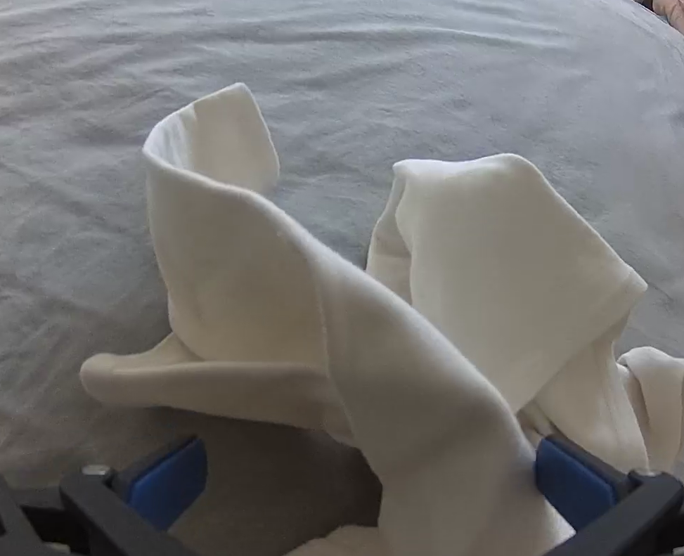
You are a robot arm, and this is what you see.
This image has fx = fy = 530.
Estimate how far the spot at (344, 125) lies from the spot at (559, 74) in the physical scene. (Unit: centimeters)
34.4 cm.
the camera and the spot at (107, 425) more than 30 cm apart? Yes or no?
No.
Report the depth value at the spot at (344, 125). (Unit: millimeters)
370 mm.
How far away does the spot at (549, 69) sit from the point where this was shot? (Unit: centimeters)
55.5 cm.
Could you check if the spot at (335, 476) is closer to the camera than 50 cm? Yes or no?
Yes.
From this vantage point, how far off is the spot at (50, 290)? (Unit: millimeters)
232 mm.
